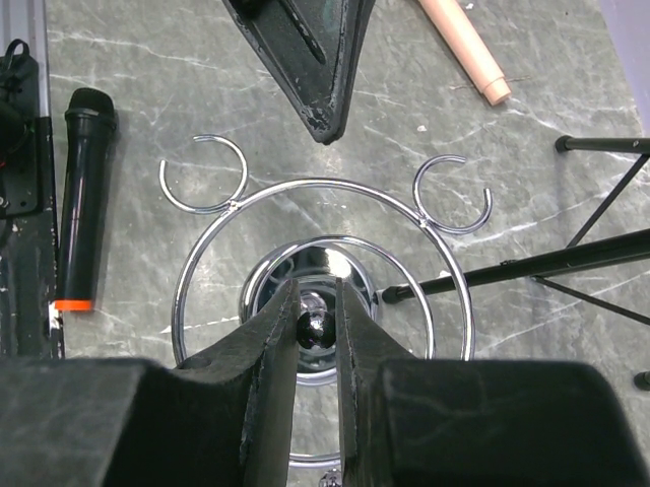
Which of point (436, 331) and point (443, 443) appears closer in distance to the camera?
point (443, 443)

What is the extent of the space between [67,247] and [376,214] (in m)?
0.33

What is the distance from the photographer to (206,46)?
0.49 m

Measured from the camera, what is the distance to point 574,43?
1.652 feet

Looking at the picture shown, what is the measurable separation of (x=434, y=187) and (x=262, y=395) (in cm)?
42.5

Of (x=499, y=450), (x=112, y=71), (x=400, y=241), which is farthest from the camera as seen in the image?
(x=112, y=71)

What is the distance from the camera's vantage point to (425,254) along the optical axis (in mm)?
447

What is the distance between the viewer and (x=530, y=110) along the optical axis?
1.589 feet

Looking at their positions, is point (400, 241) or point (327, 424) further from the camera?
point (400, 241)

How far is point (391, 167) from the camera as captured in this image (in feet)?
1.53

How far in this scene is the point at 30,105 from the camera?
0.47 m

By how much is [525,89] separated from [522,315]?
27.5 centimetres

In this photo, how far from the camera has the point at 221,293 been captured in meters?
0.43

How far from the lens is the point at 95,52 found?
0.49 m

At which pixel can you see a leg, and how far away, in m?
(569,259), 0.255 m

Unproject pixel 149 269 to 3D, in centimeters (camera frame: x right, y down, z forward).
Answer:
(-20.1, 3.1, 43.7)

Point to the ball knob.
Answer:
(312, 325)

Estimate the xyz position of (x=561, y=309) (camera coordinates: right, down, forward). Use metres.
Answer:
(0.252, 0.076, 0.437)

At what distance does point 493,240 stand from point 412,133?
0.16m

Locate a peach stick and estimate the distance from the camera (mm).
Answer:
(462, 46), 471 mm
